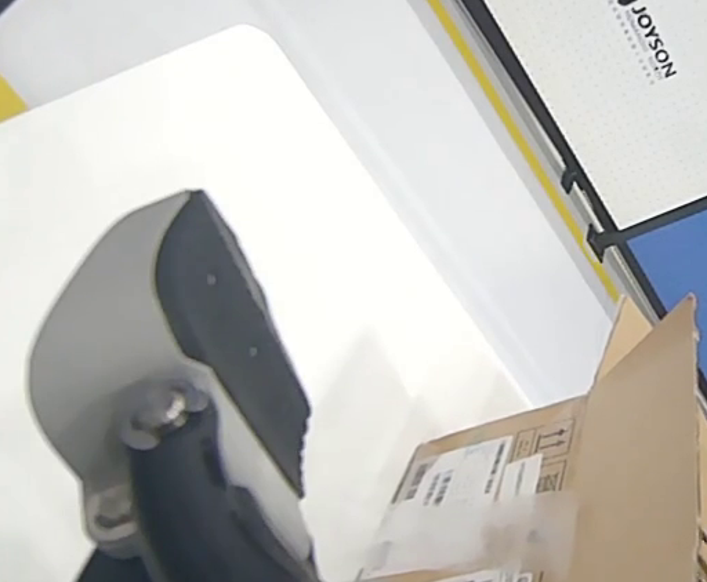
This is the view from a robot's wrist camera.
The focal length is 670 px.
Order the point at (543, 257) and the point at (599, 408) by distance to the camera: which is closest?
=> The point at (599, 408)
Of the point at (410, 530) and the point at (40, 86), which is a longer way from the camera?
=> The point at (40, 86)
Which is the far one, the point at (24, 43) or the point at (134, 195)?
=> The point at (24, 43)
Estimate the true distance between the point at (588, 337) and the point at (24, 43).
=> 2.04 m
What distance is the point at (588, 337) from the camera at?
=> 2.52 m
